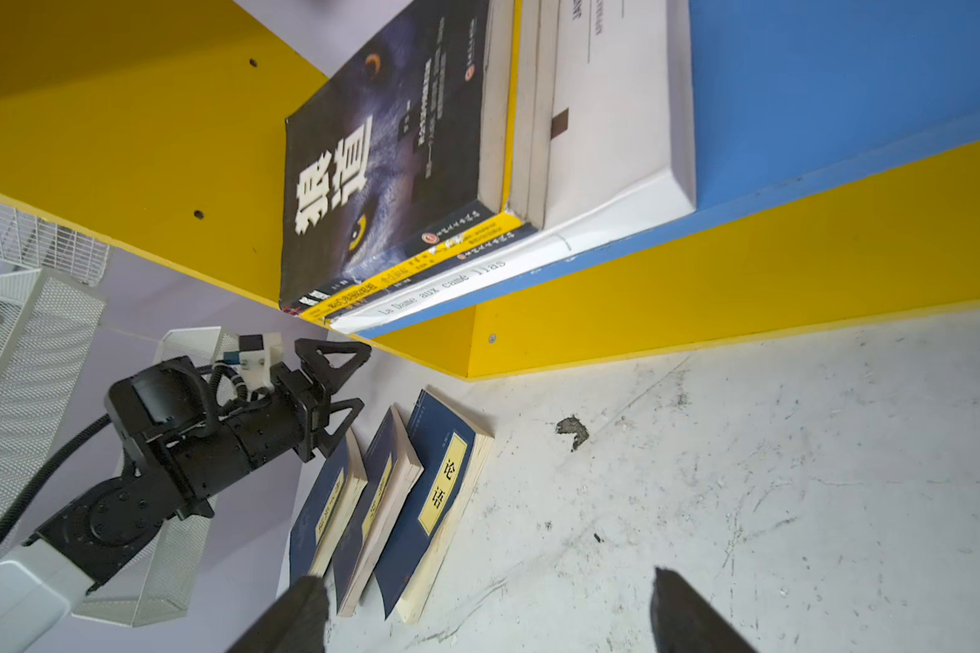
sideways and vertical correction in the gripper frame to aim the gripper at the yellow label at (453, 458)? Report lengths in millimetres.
Go 24 millimetres to the left and 183 millimetres down.
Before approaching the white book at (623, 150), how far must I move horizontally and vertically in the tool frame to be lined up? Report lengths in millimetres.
To center the white book at (623, 150) on the tool axis, the gripper moves 59 millimetres to the right and 81 millimetres up.
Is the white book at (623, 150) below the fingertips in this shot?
No.
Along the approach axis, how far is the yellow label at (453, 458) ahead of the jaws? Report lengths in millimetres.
I'd say 264 millimetres.
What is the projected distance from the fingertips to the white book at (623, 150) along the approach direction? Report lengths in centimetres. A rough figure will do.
12 centimetres.
